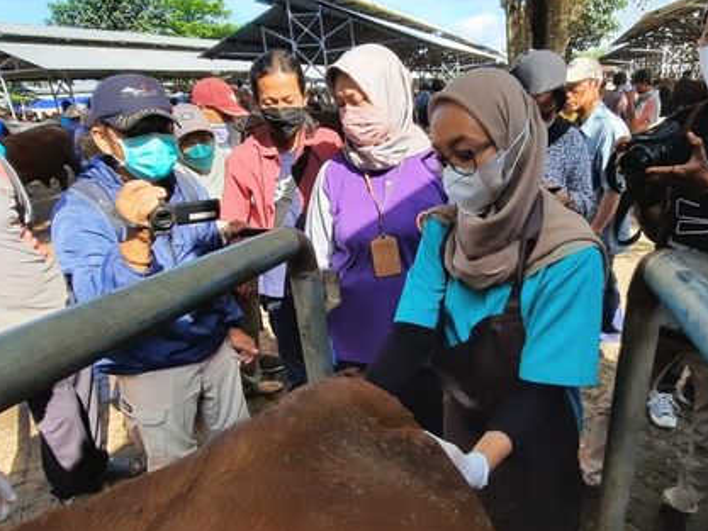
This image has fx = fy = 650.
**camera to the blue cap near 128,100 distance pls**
Looks like 158 cm.

